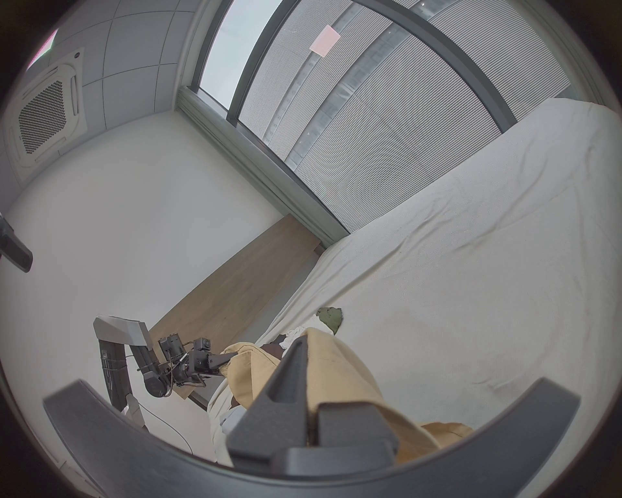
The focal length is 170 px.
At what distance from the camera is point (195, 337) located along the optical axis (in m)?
0.750

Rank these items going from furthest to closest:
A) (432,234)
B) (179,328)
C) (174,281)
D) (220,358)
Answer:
(174,281) > (179,328) > (432,234) > (220,358)

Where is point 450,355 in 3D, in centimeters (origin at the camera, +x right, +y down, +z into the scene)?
(21.6, 16.3, 18.1)

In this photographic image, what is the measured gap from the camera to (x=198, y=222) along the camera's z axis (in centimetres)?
109.2

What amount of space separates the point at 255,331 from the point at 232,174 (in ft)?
4.509

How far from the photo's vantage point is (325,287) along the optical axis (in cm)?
81.4

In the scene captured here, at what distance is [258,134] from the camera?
4.406 feet

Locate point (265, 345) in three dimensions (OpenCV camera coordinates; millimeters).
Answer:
(-186, 396, 629)

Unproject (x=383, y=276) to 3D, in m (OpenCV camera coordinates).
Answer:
(0.237, 0.087, 0.512)

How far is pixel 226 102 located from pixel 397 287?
7.078 ft

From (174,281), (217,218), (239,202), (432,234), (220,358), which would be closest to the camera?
(220,358)

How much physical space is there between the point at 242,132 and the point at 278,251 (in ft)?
3.891

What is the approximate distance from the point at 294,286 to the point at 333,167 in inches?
37.74

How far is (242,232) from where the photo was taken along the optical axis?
4.147ft

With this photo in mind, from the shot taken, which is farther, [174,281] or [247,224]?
[247,224]

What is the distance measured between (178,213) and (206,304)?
0.710 meters

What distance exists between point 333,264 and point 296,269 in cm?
35.7

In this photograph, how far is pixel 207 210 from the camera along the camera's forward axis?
45.97 inches

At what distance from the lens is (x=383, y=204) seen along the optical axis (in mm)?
1156

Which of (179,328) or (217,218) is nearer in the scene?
(179,328)

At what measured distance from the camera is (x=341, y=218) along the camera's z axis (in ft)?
4.609

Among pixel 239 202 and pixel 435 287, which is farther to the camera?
pixel 239 202

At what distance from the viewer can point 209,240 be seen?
1092 mm
